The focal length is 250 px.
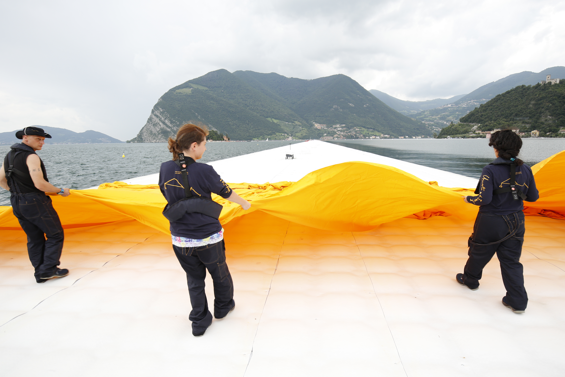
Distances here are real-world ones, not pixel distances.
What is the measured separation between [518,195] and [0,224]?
5.02 m

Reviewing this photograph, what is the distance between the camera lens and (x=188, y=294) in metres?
2.05

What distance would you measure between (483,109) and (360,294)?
8920 cm

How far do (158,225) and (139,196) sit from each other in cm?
53

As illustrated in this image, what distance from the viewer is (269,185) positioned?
3758mm

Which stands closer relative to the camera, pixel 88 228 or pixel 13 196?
pixel 13 196

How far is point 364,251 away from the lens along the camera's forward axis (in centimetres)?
274

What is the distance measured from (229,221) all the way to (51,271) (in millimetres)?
1787

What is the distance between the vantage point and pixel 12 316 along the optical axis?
186 cm

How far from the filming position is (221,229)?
1.62 meters

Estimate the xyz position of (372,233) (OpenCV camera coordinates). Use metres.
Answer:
(1.18, 0.58, 3.25)

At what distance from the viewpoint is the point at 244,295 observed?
2.05 m

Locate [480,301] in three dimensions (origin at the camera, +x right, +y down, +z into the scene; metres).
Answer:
(1.52, 0.87, 1.91)

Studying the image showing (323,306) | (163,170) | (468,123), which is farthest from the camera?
(468,123)

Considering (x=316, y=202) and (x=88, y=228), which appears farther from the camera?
(x=88, y=228)

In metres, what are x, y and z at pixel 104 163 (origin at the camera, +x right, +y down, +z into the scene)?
(-22.24, -3.15, 31.12)

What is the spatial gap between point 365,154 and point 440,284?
1742 centimetres

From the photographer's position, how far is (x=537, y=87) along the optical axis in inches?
2327

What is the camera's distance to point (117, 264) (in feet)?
8.46

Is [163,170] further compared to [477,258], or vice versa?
[477,258]

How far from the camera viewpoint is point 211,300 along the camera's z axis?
2021mm

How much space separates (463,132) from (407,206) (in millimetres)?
86514

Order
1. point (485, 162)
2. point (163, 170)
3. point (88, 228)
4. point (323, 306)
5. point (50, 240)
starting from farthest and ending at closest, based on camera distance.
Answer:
point (485, 162), point (88, 228), point (50, 240), point (323, 306), point (163, 170)
